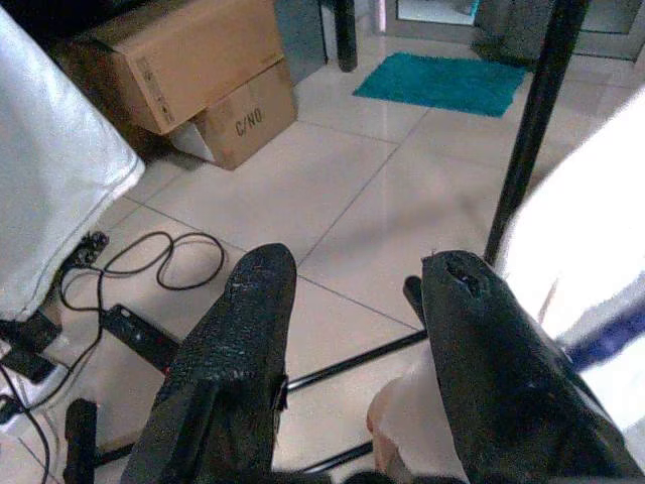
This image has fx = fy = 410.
> which one closer to camera, point (260, 25) or point (146, 82)?
point (146, 82)
> Check whether point (70, 449) lies at a greater depth than point (524, 135). Return a boolean.
True
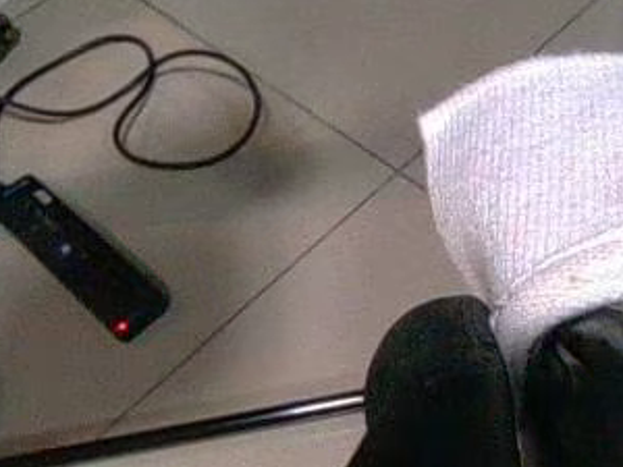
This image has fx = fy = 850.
> which one closer to camera, point (505, 387) or point (129, 295)?
point (505, 387)
> Check whether point (100, 198) lies at a greater depth than point (119, 420). Return a boolean.
True
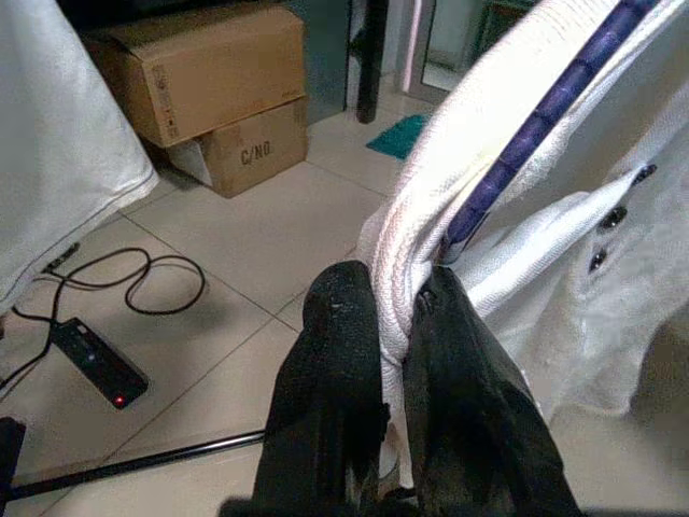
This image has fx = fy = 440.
> which one closer to camera, point (171, 49) or point (128, 143)?
point (128, 143)
> Check whether point (171, 88) lies at a greater depth than point (584, 91). Return a boolean.
True
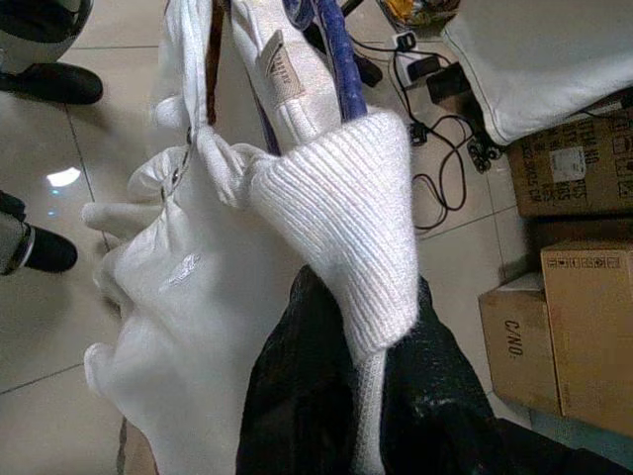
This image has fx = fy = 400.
> which one closer to camera, point (438, 212) or point (406, 431)?
point (406, 431)
> Check whether point (60, 15) lies at a greater depth than point (576, 189). Return a boolean.
False
